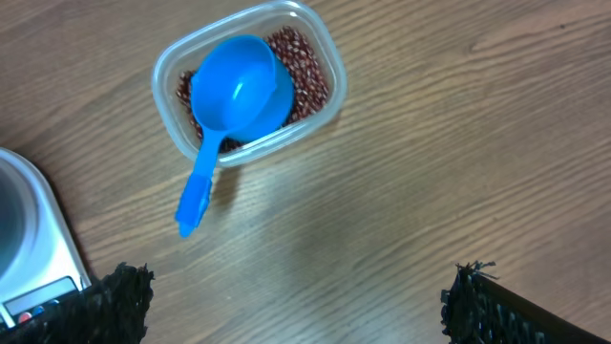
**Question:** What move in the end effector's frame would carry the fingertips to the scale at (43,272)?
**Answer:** left 25.3 cm, down 14.3 cm, forward 15.6 cm

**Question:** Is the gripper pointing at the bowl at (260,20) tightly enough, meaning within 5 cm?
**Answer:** no

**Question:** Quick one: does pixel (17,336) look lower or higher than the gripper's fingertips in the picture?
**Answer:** lower

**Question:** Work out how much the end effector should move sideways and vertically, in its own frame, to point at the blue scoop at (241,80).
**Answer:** left 5.8 cm, up 2.8 cm

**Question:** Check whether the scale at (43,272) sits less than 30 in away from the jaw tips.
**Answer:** yes

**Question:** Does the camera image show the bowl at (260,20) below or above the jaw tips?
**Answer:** above

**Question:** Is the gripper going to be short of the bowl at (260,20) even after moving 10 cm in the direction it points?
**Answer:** yes

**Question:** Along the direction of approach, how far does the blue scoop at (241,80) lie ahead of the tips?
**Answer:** 22.0 cm

